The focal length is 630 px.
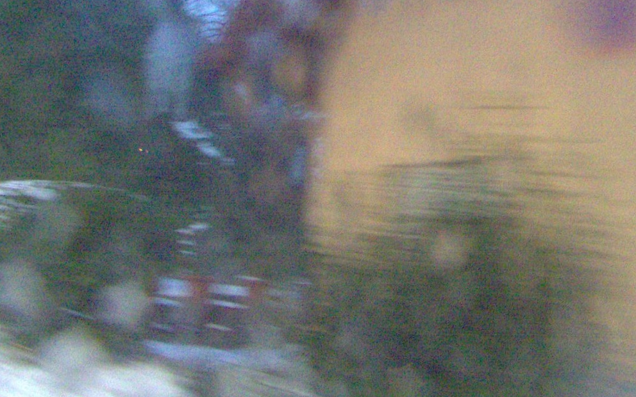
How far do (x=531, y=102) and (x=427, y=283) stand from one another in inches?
115

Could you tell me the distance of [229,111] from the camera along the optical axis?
14278 mm

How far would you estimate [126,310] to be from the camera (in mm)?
6034

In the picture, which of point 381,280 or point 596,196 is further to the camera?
point 596,196

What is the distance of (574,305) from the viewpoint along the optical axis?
2.96 metres

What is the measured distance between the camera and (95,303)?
5882 mm

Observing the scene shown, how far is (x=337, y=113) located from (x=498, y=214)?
4100 millimetres

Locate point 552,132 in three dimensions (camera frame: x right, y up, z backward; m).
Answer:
(1.97, 0.53, -5.22)

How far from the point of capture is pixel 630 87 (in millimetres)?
2554

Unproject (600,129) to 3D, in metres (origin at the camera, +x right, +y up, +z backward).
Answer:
(2.25, 0.53, -4.93)

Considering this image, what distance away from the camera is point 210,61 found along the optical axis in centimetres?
728

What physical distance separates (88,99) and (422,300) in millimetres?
9698

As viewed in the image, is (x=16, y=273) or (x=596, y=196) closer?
(x=596, y=196)

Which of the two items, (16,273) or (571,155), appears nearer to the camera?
(571,155)

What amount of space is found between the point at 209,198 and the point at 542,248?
10.3 meters

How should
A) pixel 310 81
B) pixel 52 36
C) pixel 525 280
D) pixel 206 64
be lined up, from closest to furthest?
pixel 525 280 < pixel 206 64 < pixel 310 81 < pixel 52 36

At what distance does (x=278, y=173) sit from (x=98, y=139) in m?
4.34

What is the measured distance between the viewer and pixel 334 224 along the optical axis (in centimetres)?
696

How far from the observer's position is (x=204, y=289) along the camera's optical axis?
8.76 m

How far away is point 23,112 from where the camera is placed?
36.2ft

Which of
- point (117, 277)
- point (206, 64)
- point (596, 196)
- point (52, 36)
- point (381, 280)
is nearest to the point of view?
point (381, 280)

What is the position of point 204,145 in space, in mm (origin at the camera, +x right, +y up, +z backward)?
(-2277, 1008, -13036)

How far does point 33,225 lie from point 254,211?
31.1ft
